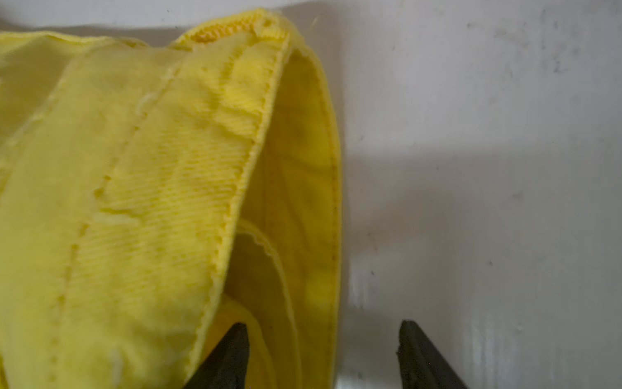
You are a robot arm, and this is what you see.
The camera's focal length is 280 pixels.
Input: Tell me if pixel <347, 139> is farther away than pixel <164, 141>. True or false?
Output: true
Input: what is distance of pixel <232, 179> to the camera
Output: That's 7.4 cm.
Input: Range to pixel <553, 160>?
Output: About 8.9 cm from the camera.
